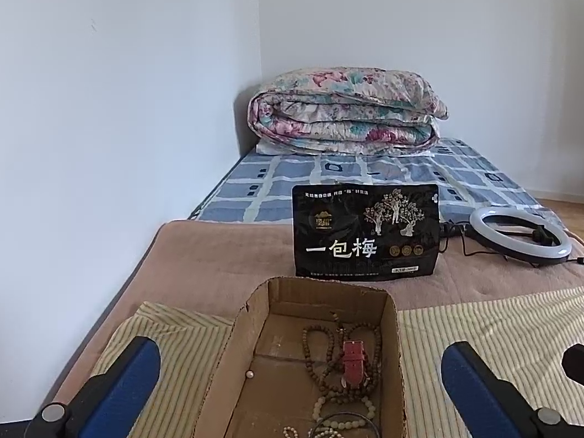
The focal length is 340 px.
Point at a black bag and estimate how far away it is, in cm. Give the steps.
Location: (366, 238)
Edges: (293, 233), (441, 229)
Span in the image = √((441 − 293)² + (233 − 229)²) = 148 px
Actual span ≈ 23.8 cm
Distance = focal length × actual span ÷ span in the image = 340 × 23.8 ÷ 148 = 54.7 cm
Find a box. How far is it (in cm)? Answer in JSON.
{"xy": [214, 393], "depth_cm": 29.3}
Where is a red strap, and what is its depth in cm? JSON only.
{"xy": [354, 359], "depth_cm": 32.4}
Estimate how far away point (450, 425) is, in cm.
30.0
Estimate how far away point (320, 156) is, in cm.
121.7
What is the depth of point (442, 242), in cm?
64.5
